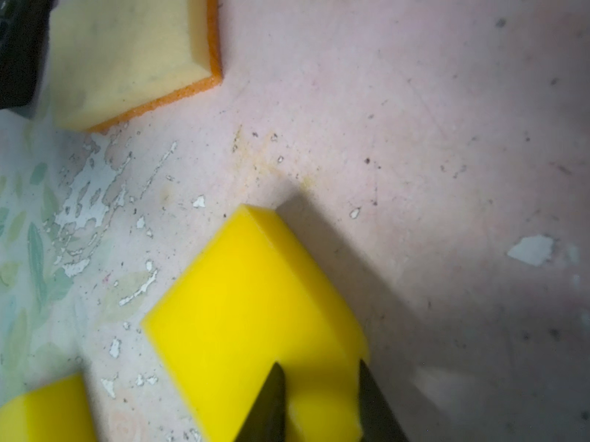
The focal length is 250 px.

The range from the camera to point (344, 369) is 7.3cm.
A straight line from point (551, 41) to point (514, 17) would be 1.4cm long.
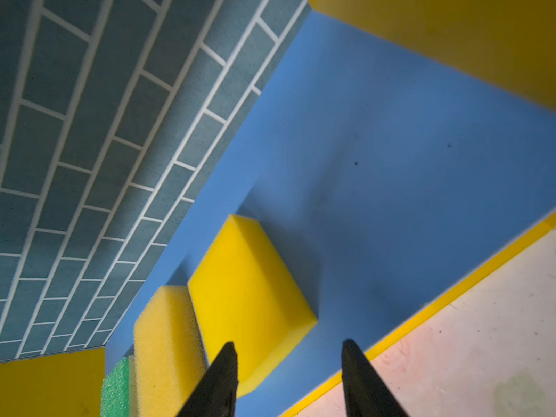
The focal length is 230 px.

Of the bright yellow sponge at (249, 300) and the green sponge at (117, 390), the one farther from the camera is the green sponge.
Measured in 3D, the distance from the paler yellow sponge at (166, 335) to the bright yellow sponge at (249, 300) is 10.6cm.
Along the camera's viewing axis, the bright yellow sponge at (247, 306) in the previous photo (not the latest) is 8.8cm out.
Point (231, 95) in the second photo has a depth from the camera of 33.9cm.
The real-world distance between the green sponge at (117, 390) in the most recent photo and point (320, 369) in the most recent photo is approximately 25.7cm.
